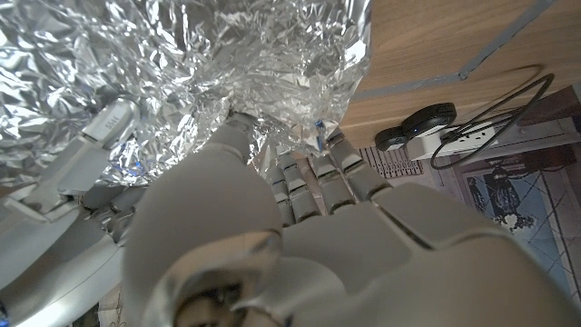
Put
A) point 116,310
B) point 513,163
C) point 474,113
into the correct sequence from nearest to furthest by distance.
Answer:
1. point 474,113
2. point 513,163
3. point 116,310

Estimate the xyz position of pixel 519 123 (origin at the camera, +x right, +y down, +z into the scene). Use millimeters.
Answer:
(496, -87, 429)

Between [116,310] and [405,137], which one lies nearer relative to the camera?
[405,137]

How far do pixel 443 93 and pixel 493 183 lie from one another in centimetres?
32.6

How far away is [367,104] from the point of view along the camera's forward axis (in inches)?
10.57

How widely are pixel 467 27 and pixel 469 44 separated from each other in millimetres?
29

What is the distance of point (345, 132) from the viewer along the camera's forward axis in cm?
36.2

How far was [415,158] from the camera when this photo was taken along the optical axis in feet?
1.473

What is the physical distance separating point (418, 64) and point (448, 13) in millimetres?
56

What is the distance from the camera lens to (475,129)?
38.4 cm

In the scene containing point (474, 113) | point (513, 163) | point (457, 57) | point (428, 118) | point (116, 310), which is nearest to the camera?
point (457, 57)

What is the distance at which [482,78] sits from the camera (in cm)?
24.4

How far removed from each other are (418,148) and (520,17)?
0.299m

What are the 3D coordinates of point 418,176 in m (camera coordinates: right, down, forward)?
(0.309, 0.017, 0.473)

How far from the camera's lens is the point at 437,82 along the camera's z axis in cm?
23.8

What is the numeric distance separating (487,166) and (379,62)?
0.452m

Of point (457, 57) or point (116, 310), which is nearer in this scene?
point (457, 57)

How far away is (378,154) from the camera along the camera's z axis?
48.9 centimetres

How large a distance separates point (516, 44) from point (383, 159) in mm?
308

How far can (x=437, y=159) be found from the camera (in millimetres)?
478

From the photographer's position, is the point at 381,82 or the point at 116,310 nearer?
the point at 381,82

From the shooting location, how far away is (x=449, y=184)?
46.5cm

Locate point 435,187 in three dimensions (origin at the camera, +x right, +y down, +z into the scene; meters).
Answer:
(0.344, 0.040, 0.466)
